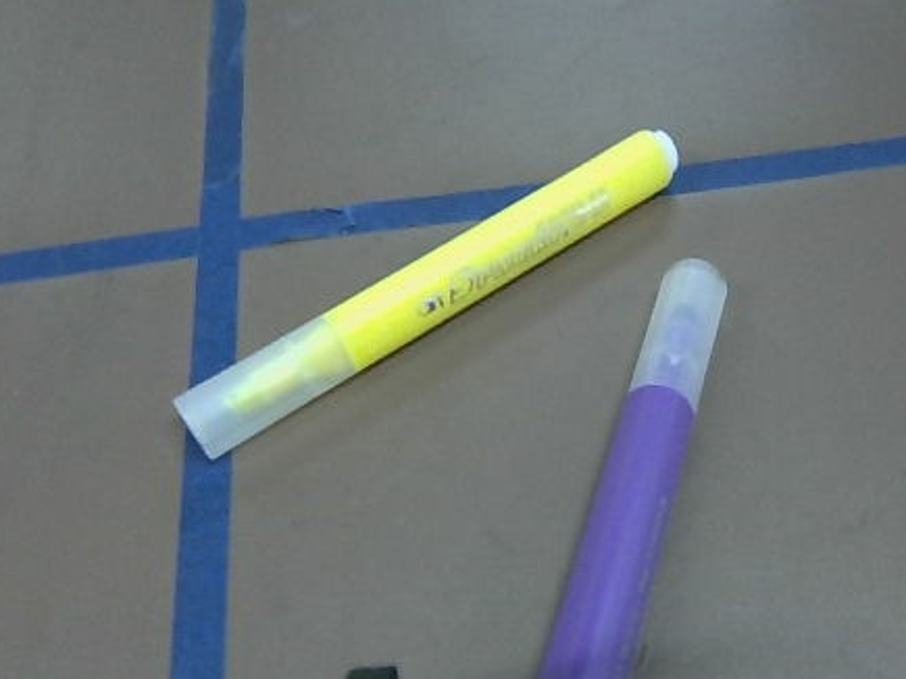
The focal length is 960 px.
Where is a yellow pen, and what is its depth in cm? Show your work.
Position in the image: (434, 290)
Opposite edges: (191, 431), (676, 151)
Size in the image = √((676 − 191)² + (431 − 151)²) = 560 px
Physical size ≈ 12.9 cm
Distance from the camera = focal length × physical size ÷ size in the image = 960 × 12.9 ÷ 560 = 22.1 cm
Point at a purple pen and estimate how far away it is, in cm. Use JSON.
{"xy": [611, 613], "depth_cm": 17.9}
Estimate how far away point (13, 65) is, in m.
0.271
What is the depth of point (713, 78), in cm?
27.3
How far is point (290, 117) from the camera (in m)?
0.261
